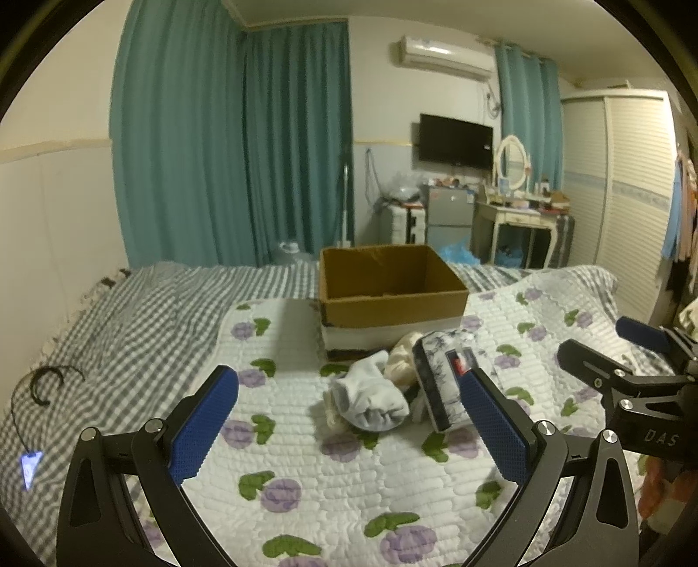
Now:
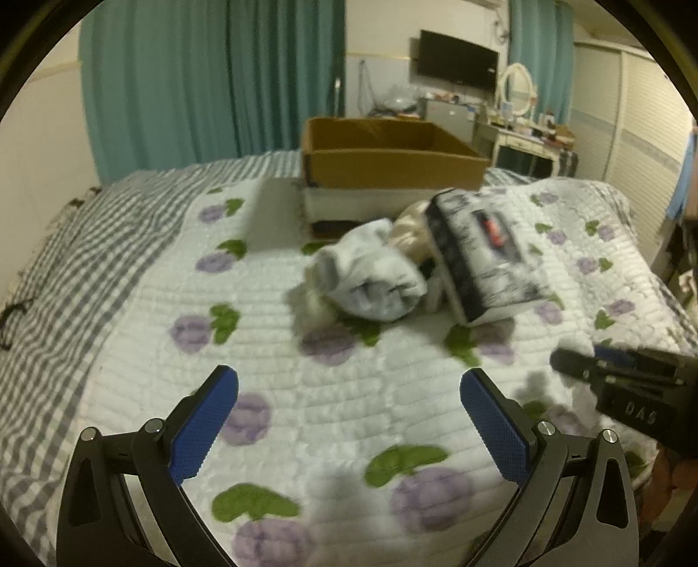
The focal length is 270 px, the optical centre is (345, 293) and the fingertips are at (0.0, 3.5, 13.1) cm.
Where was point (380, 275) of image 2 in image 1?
[376, 405]
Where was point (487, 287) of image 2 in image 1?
[451, 410]
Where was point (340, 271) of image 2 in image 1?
[349, 400]
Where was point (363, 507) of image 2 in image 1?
[362, 549]
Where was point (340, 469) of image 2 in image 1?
[348, 527]
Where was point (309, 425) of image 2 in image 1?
[327, 500]
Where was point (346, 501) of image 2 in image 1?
[352, 546]
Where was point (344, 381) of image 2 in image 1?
[351, 472]
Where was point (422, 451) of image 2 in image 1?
[402, 516]
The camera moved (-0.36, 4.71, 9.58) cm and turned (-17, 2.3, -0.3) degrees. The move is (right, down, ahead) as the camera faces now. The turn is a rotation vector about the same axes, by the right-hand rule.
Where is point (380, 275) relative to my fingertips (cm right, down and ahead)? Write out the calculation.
Match in image 1: (376, 405)
Lens distortion: too large to triangulate
Estimated depth ≈ 18.7 cm
Right of the camera = (x - centre x) * depth / focal length = (380 - 345) * 18.7 / 270 = 2.4 cm
Down from the camera = (y - centre y) * depth / focal length = (275 - 293) * 18.7 / 270 = -1.2 cm
Offset = (right, down, depth) - fingertips = (2.4, -1.2, 18.7) - (0.0, 3.5, 13.1) = (2.4, -4.7, 5.6) cm
Would closing now pinch that exact spot? no
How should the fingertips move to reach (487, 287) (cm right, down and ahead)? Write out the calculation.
Match in image 1: (451, 410)
Lens distortion: noticeable, but triangulation still works here
With the camera's turn undone = (451, 410) rotated by (17, -2.3, 0.3) degrees = (431, 323)
Disparity in x = 431 - 487 = -56 px
Pixels from centre = 431 - 345 = 86 px
Depth = (focal length * move right - pixels from centre * move ahead) / disparity = (270 * (-0.36) - 86 * 9.58) / (-56) = (-97.2 - 823.88) / (-56) = -921.08 / (-56) = 16.4 cm
Right of the camera ≈ 9.6 cm
Down from the camera ≈ -0.4 cm
Offset = (right, down, depth) - fingertips = (9.6, -0.4, 16.4) - (0.0, 3.5, 13.1) = (9.6, -3.9, 3.3) cm
Would closing now pinch that exact spot? no
